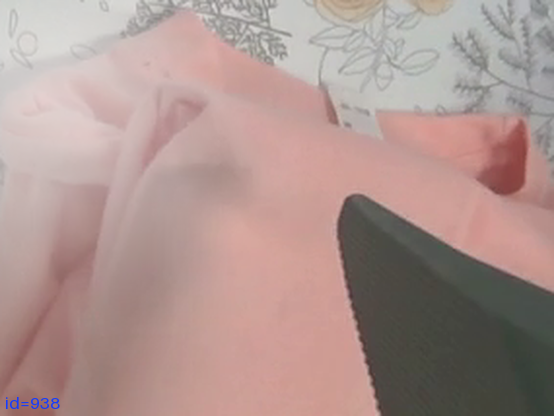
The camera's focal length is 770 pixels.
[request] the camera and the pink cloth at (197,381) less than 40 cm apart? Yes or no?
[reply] yes
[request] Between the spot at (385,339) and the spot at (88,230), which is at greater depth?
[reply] the spot at (88,230)
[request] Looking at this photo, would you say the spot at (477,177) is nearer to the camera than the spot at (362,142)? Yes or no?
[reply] no
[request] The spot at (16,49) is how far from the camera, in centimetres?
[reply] 18.5 cm
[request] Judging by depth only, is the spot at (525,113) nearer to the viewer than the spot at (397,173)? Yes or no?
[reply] no
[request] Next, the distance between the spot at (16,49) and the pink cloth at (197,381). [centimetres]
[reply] 9.4 cm
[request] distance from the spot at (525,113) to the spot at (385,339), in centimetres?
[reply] 23.1 cm
